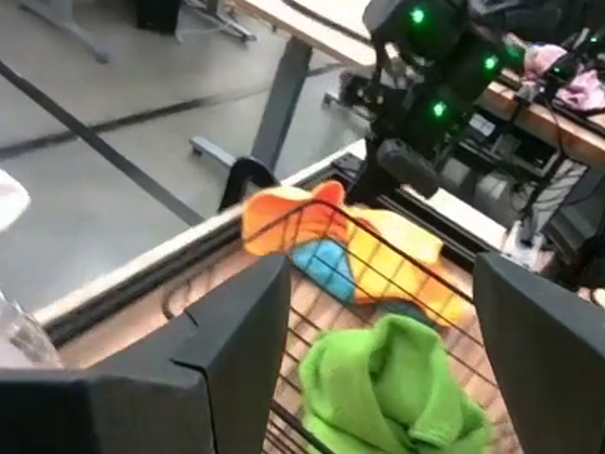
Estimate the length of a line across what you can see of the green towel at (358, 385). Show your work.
Actual size ≈ 12.5 cm
Endpoints: (301, 385), (458, 385)
Size in the image = 458 − 301 = 157 px
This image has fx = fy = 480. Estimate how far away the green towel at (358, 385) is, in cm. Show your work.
Depth = focal length × actual size / size in the image = 480 × 12.5 / 157 = 38.2 cm
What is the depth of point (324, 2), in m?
1.806
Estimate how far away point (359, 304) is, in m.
0.573
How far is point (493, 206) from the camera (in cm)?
263.9
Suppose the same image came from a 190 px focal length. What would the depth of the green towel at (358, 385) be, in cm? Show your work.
Depth = focal length × actual size / size in the image = 190 × 12.5 / 157 = 15.1 cm
